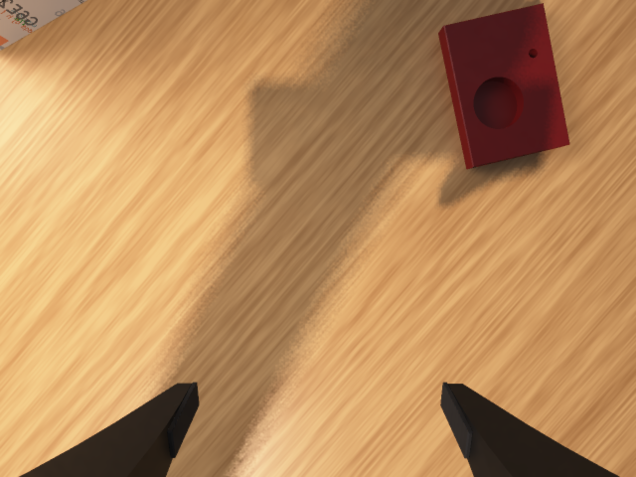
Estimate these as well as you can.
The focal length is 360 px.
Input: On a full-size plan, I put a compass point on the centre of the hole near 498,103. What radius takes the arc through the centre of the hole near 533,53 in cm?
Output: 3
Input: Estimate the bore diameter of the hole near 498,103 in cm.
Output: 3
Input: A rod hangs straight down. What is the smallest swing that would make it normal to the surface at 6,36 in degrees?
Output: 90
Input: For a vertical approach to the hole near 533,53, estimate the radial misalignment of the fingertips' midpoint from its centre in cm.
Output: 18
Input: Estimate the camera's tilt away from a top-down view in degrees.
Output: 4
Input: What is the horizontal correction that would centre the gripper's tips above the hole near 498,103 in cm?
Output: 15
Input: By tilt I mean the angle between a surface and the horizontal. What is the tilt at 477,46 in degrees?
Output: 0
